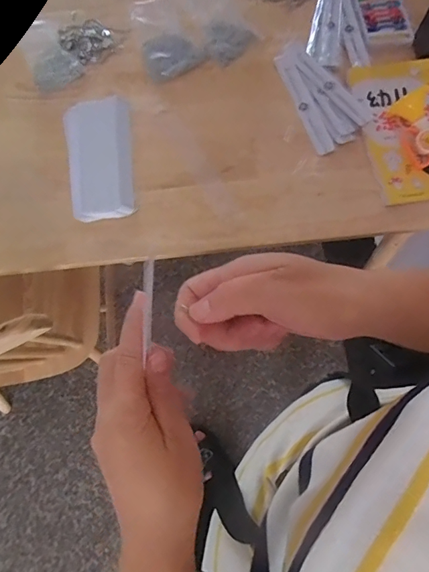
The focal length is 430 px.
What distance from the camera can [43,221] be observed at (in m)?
0.653

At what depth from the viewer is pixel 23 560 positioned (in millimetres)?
1110

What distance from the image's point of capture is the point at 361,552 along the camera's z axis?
0.208 meters

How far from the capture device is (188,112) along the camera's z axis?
711mm

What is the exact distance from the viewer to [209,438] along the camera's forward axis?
47.28 inches

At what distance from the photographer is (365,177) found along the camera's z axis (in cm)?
67.1

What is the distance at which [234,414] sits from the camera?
1.210m

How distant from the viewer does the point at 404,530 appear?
204 millimetres

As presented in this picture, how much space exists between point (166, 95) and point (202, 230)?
25.8cm

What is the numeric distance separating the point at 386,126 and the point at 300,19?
0.876ft

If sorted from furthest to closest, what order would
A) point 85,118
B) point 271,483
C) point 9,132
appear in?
point 9,132 > point 85,118 > point 271,483

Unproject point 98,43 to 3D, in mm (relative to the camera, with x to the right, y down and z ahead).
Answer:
(-206, -429, 756)

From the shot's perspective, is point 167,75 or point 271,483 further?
point 167,75

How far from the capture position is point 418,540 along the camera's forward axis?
198 millimetres

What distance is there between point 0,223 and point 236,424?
33.01 inches

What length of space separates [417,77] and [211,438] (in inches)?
38.69

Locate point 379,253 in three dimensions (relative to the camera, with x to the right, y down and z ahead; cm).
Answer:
(38.1, -7.5, 98.9)

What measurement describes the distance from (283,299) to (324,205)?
46.2 centimetres

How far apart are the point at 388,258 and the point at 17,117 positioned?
796mm

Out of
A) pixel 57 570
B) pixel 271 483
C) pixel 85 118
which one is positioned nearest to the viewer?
pixel 271 483

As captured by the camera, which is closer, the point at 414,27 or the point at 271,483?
the point at 271,483

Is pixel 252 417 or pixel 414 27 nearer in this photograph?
pixel 414 27

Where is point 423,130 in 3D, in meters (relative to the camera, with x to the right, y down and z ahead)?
(0.319, -0.237, 0.651)
